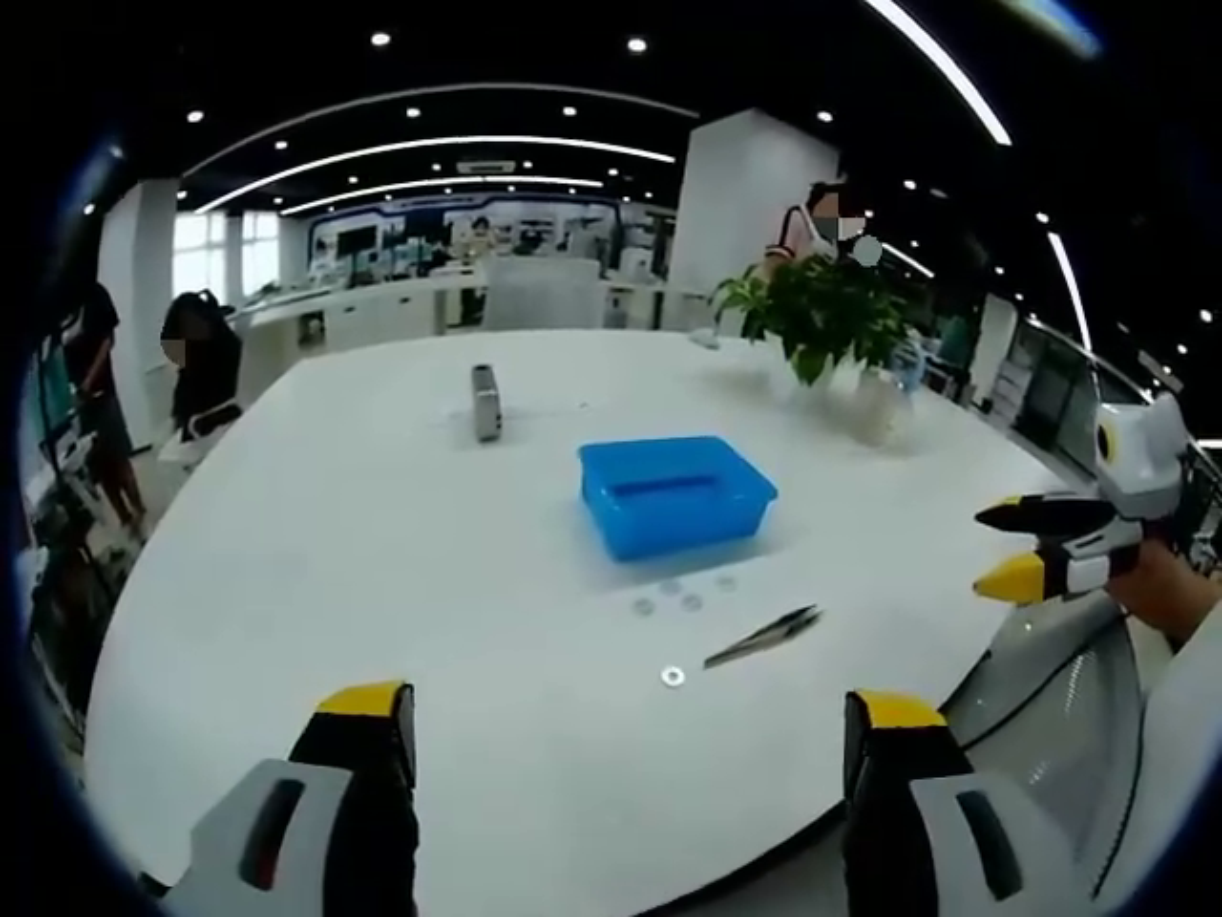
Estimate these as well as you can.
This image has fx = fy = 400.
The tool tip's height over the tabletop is 13 cm.
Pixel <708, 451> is 4 cm above the tabletop.
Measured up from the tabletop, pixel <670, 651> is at 0 cm.
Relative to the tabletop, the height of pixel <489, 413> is 4 cm.
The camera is 25 cm above the tabletop.
